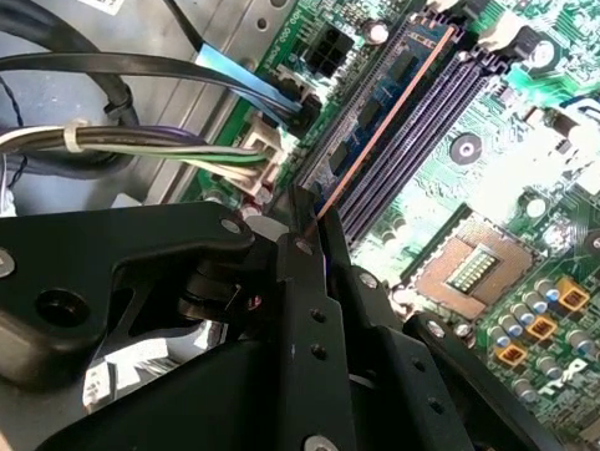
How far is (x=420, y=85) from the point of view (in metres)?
0.169

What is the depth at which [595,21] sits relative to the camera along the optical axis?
0.548 feet

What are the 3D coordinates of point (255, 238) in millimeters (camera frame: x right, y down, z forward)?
(-11, 3, 121)

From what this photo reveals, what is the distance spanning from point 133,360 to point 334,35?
0.135 metres

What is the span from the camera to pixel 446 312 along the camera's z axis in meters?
0.218

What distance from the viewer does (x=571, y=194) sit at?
0.197 metres

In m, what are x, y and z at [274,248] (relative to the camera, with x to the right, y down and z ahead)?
(-0.006, 0.006, 0.120)

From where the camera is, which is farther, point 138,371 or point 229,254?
point 138,371

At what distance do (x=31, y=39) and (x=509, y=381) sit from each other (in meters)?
0.243

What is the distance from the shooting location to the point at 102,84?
0.156 meters

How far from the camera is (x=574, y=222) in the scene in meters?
0.202

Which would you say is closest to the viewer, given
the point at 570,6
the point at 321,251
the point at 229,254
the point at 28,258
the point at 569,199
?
the point at 28,258

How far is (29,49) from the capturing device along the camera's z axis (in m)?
0.171

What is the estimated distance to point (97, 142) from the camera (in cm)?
12.0

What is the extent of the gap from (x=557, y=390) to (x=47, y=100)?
0.266m

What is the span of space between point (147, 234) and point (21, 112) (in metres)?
0.127

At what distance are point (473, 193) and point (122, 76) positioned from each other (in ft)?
0.457

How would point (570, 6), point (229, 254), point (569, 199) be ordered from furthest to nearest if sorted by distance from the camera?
point (569, 199) > point (570, 6) > point (229, 254)

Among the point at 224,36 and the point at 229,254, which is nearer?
the point at 229,254

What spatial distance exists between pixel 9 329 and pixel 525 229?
19.2 centimetres

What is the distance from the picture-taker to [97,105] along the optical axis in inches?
7.26

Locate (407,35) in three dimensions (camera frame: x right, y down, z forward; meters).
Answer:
(0.035, -0.061, 0.160)

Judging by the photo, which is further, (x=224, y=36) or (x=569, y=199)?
(x=569, y=199)
